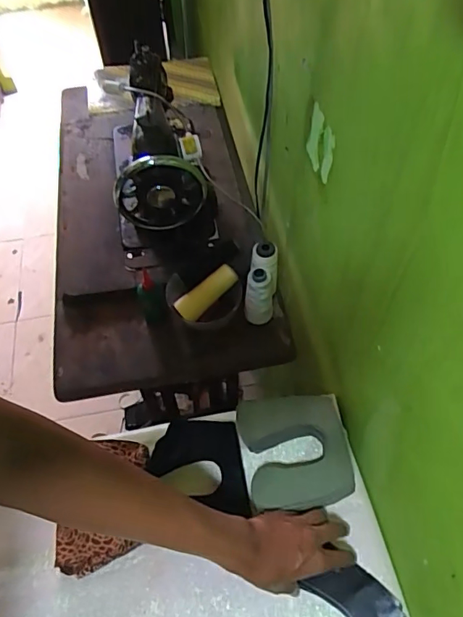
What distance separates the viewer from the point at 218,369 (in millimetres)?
797

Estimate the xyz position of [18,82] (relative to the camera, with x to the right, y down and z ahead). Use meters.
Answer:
(-1.044, -1.105, 2.378)

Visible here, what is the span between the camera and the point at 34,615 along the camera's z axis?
0.59 metres

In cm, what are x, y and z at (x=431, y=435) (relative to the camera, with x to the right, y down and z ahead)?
(18.5, 11.7, 44.9)

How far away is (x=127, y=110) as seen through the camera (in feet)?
3.53

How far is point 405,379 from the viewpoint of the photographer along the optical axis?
1.619 feet

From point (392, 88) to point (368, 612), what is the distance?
626mm

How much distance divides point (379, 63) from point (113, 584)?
0.71 metres

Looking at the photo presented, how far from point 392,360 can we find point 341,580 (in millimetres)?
296

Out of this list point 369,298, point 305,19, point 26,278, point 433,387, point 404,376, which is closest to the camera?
point 433,387

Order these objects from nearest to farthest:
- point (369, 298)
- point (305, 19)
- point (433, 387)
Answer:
1. point (433, 387)
2. point (369, 298)
3. point (305, 19)

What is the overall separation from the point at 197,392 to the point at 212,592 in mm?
788

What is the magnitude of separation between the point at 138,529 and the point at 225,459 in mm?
228

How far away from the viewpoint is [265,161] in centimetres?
94.6

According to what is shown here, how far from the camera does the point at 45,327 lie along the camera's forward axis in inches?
65.87

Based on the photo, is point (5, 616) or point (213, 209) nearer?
point (5, 616)

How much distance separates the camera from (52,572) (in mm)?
612

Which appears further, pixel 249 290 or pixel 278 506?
pixel 249 290

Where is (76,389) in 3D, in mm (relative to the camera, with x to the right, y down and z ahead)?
(-244, 127, 762)

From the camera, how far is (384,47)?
0.54 m

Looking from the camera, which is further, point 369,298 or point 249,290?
point 249,290

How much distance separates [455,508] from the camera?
0.41 metres

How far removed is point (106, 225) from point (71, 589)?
60.2 cm
